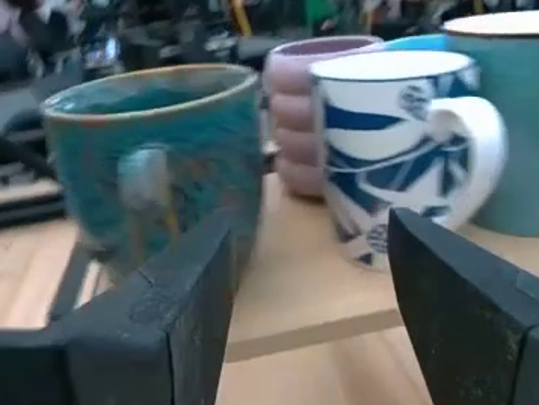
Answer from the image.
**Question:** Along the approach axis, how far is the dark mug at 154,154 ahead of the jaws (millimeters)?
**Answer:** 82

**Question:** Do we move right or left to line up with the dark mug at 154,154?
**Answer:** left

